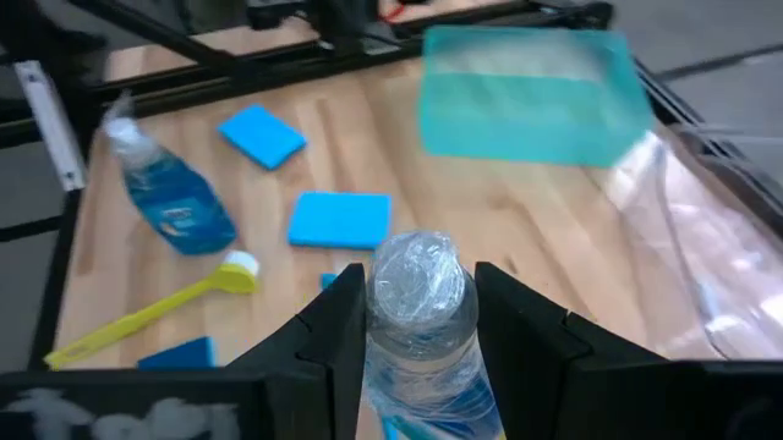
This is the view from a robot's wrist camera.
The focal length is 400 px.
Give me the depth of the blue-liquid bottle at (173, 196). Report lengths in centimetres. Approx. 35.0 centimetres.
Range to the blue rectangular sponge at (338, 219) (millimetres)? Approx. 429 millimetres.
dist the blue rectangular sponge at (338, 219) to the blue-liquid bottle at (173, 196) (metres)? Approx. 0.159 metres.
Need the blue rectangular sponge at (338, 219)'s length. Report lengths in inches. Approx. 4.2 inches.
